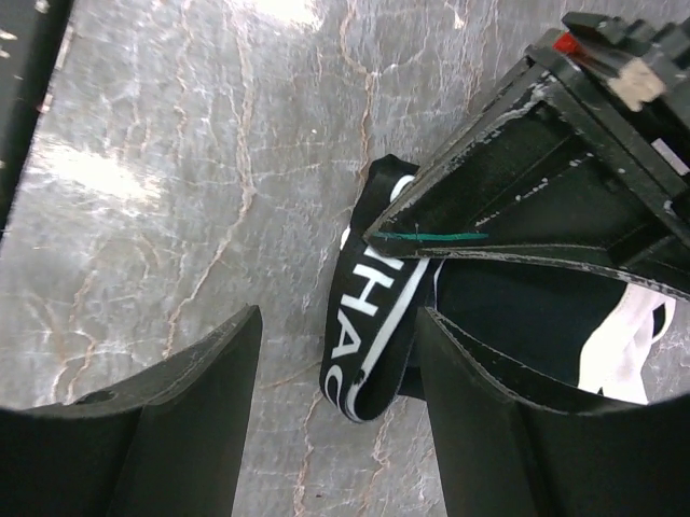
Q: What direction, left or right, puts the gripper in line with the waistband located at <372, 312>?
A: Right, judging by the image.
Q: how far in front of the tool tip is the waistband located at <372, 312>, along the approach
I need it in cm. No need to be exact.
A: The waistband located at <372, 312>: 1 cm.
